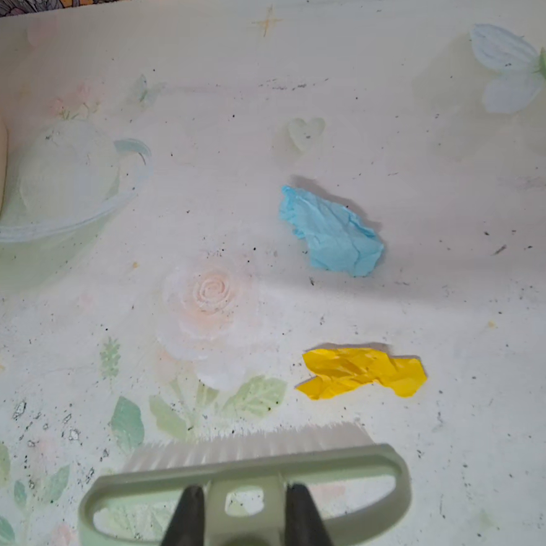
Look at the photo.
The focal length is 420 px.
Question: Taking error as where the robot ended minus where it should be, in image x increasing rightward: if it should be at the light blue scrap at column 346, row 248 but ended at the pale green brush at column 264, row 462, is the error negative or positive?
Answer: Negative

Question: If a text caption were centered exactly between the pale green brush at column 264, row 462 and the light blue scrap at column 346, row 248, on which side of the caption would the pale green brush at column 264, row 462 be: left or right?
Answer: Left

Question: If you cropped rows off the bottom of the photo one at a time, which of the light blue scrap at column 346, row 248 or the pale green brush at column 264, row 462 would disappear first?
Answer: The pale green brush

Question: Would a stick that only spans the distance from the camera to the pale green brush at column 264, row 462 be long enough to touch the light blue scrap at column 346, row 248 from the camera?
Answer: No

